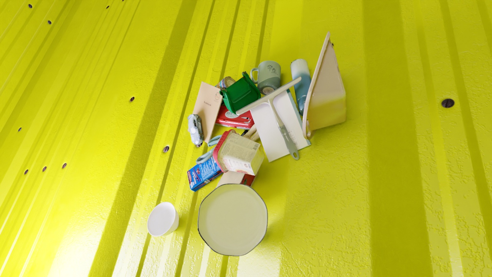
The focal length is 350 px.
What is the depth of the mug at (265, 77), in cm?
128.1
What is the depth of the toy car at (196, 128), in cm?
135.2
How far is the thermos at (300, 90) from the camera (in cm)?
119.5
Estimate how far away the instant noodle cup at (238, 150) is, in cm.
107.1
